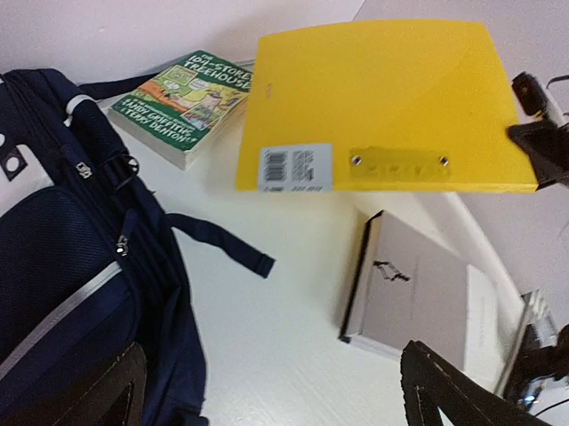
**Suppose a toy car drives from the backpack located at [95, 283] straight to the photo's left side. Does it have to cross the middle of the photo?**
No

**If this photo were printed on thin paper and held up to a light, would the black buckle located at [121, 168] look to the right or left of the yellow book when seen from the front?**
Left

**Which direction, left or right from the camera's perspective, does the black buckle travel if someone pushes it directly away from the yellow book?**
Left

